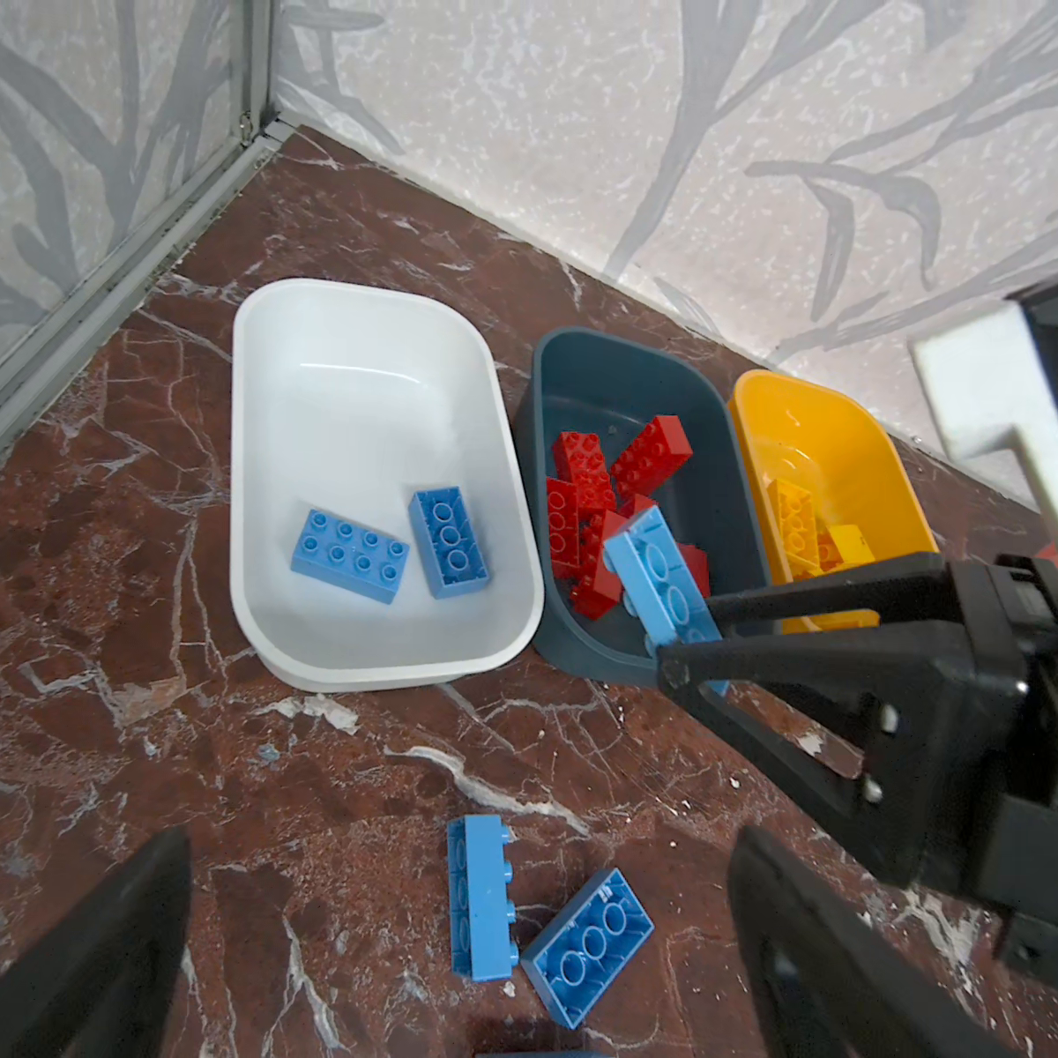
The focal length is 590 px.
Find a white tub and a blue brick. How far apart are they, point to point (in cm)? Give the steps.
White tub: at (370, 416), depth ≈ 42.2 cm
Blue brick: at (599, 931), depth ≈ 29.7 cm
Gap across the image ≈ 29.5 cm
Depth gap = 42.2 − 29.7 = 12.5 cm
Straight-line distance = √(gap across the image² + depth gap²) = √(29.5² + 12.5²) = 32.0 cm
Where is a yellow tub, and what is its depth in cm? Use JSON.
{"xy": [811, 438], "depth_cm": 54.7}
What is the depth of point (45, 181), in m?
0.39
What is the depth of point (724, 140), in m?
0.52
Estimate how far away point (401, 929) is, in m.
0.29
